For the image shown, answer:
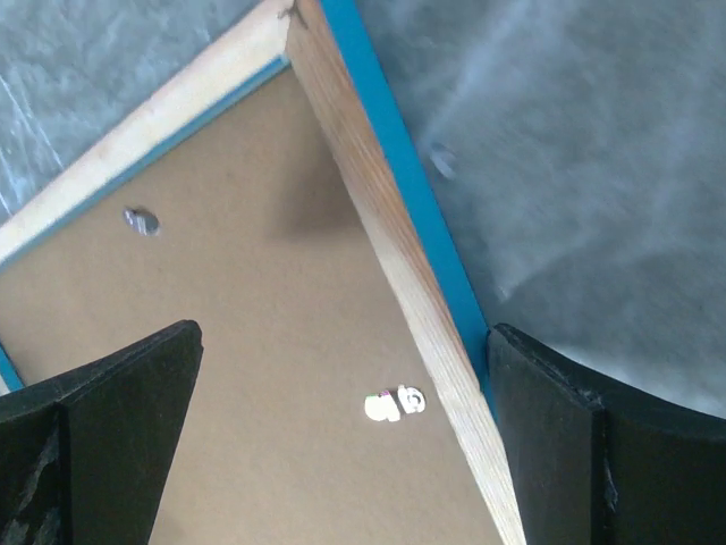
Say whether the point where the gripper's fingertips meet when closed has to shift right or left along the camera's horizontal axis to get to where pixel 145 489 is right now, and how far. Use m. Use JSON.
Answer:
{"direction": "left", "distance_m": 0.044}

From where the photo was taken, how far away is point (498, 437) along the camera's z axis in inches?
6.26

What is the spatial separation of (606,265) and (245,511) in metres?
0.22

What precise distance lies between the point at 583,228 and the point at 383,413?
0.321 feet

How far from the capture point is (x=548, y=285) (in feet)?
0.47

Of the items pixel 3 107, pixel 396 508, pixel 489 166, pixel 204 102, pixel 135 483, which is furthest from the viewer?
pixel 3 107

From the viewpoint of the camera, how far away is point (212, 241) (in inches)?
7.76

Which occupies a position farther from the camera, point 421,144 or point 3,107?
point 3,107

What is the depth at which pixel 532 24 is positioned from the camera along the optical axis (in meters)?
0.12

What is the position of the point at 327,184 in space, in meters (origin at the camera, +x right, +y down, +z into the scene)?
(-0.012, -0.028, 0.159)

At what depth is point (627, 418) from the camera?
74 mm

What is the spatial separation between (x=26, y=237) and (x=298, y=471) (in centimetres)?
19.5

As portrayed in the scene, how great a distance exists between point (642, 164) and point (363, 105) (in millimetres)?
74

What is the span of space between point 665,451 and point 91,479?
0.307 ft

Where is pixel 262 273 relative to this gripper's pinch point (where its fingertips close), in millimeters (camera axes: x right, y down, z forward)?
(-33, -18, 40)

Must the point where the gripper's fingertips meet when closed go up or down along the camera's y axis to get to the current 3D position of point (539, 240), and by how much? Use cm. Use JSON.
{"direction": "up", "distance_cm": 2.7}

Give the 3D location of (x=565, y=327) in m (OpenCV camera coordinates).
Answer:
(0.060, 0.016, 0.145)

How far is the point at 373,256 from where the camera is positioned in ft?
0.52

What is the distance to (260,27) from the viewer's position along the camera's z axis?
0.15m

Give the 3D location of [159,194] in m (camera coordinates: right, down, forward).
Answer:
(-0.085, -0.032, 0.203)

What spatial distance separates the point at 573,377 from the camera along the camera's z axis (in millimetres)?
97

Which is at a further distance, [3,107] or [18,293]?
[18,293]

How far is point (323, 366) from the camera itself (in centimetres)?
19.2

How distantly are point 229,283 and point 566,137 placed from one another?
0.447 feet

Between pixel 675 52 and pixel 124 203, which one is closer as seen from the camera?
pixel 675 52

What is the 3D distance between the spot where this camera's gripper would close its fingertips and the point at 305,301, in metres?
0.04

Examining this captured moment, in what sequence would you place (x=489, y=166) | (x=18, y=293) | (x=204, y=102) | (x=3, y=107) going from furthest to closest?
(x=18, y=293), (x=3, y=107), (x=204, y=102), (x=489, y=166)
